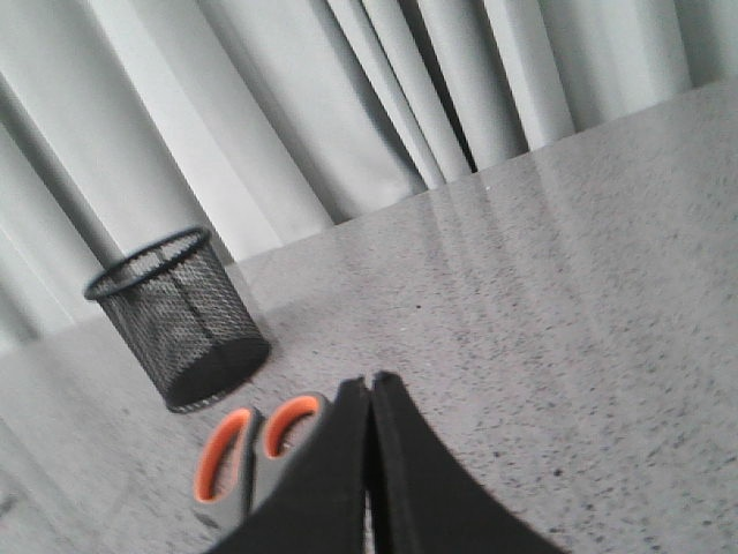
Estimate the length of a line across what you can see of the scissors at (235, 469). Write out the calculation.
Physical size ≈ 7.3 cm
Edge pixels: (198, 518), (290, 399)
Apparent size = √((290 − 198)² + (518 − 399)²) = 150 px
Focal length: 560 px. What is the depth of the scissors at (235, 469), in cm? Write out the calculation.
Depth = focal length × physical size ÷ apparent size = 560 × 7.3 ÷ 150 = 27.3 cm
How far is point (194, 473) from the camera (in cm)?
31.0
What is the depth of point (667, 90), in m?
0.55
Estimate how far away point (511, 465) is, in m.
0.22
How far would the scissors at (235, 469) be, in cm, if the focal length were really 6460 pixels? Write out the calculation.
Depth = focal length × physical size ÷ apparent size = 6460 × 7.3 ÷ 150 = 314.4 cm
